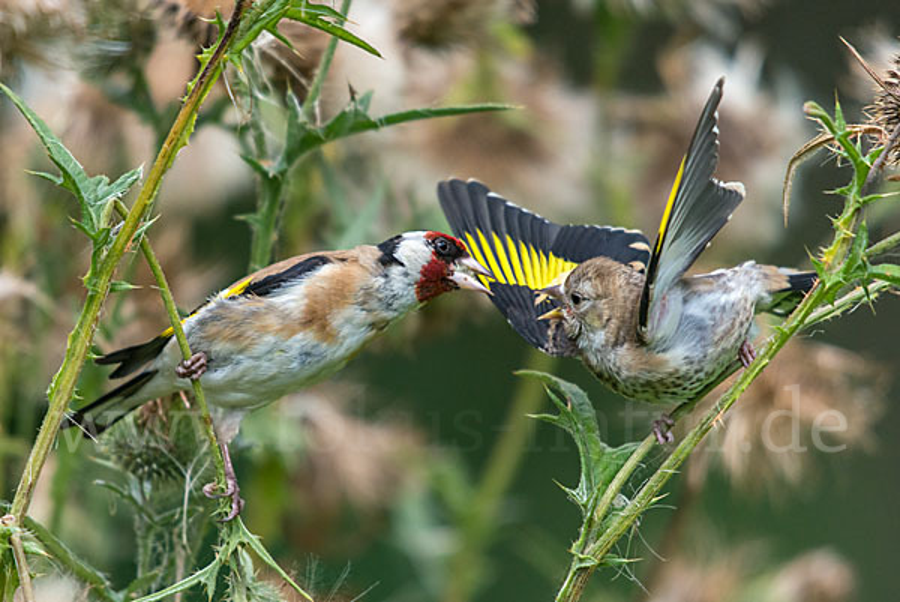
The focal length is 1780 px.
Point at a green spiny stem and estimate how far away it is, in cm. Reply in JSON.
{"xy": [185, 352], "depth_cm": 49.5}
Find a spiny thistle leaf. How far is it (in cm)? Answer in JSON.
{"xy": [582, 437], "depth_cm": 52.9}
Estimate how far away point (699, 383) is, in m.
0.604
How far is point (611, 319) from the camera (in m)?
0.634
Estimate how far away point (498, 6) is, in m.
0.782
